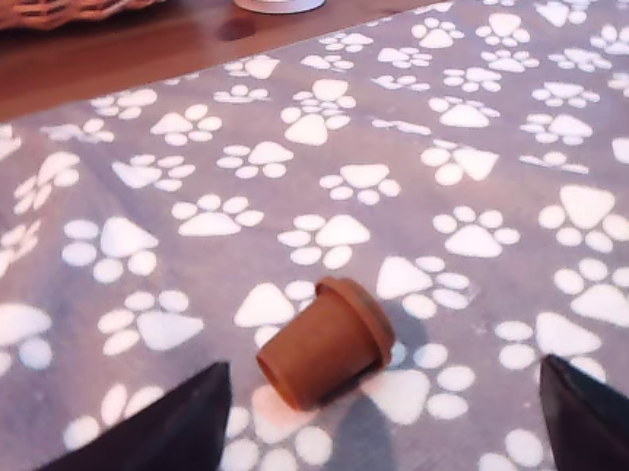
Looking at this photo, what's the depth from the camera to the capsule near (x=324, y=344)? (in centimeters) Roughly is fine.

about 18 cm

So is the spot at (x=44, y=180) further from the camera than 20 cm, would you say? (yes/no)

yes

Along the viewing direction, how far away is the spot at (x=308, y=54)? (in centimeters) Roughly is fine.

about 39 cm

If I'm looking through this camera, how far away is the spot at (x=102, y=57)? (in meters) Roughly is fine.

about 0.40 m

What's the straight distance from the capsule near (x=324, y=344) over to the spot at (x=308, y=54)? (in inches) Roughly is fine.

about 10 in

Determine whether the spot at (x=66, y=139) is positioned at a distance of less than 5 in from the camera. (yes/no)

no

